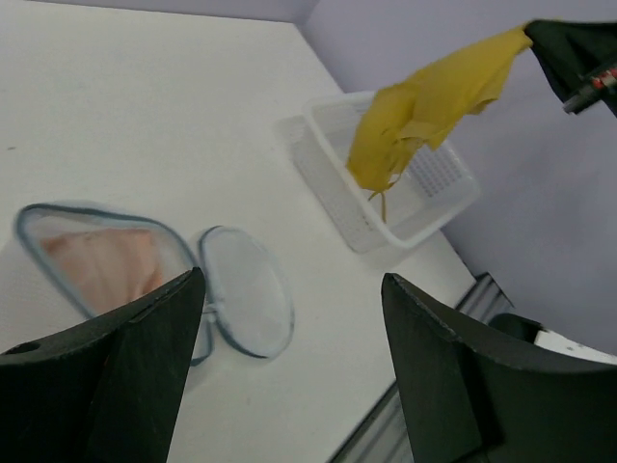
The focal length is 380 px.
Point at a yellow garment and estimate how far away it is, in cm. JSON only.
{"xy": [412, 113], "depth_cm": 43.0}
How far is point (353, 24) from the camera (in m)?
0.81
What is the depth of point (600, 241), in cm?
65.8
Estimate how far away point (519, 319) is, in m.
0.52
